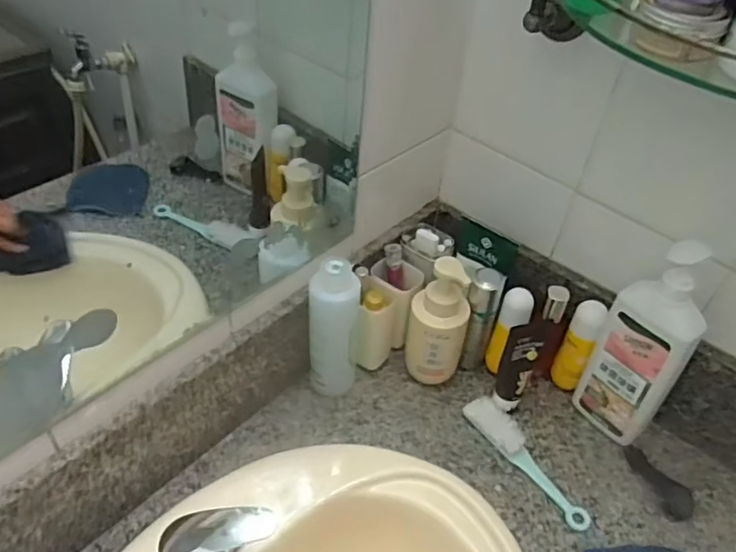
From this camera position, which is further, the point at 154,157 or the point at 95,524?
the point at 154,157

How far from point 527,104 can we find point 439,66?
0.12 metres

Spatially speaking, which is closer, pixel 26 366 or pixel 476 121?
pixel 26 366

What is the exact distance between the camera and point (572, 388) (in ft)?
2.66

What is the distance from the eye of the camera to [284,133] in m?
1.00

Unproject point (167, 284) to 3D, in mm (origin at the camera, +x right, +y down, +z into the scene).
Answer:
(-299, 13, 922)

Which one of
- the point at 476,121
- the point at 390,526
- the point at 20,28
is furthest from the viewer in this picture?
the point at 20,28

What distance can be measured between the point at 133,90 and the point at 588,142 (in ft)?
3.29

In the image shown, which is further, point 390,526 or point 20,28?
point 20,28

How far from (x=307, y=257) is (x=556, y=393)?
1.319 ft

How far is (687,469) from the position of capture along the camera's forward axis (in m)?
0.74

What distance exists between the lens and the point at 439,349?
30.46 inches

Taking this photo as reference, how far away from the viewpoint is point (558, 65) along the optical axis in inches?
27.06

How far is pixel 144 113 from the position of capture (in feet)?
4.37

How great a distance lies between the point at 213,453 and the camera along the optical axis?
743mm

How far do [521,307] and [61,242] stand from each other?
0.70 meters

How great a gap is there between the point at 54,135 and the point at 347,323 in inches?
38.81

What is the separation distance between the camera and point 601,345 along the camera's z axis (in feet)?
2.42

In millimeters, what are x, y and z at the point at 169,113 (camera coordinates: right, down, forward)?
(-407, -334, 1269)

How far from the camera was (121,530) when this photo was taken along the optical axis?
0.67 m

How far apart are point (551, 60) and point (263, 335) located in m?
0.46

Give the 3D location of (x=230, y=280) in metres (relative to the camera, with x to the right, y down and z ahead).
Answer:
(-0.209, 0.007, 0.935)

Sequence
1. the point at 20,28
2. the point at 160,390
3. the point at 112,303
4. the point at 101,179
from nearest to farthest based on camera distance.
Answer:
the point at 160,390 < the point at 112,303 < the point at 101,179 < the point at 20,28
